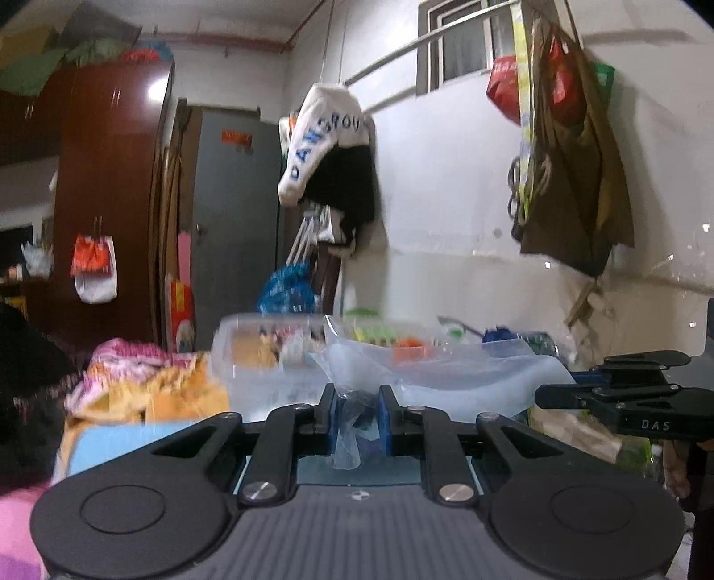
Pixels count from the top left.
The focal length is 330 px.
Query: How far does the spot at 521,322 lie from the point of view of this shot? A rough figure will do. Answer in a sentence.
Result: The camera is 0.9 m from the spot at 521,322.
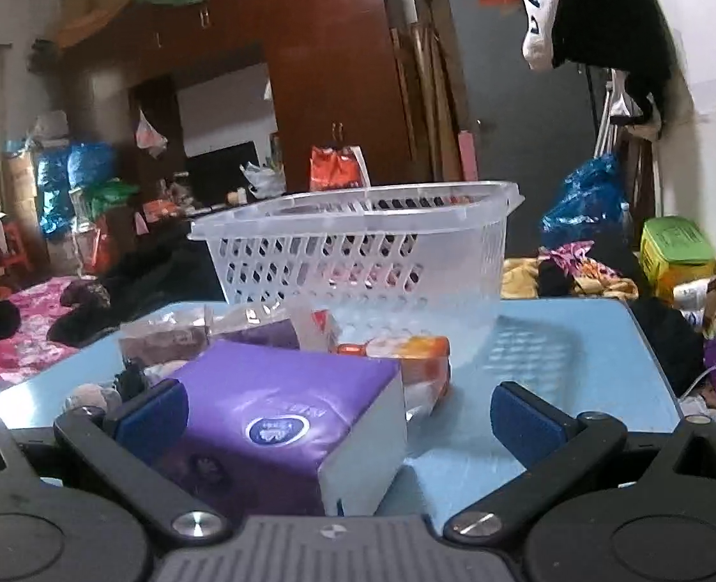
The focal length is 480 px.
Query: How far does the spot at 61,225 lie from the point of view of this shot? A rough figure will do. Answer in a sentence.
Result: The camera is 2.9 m from the spot at 61,225.
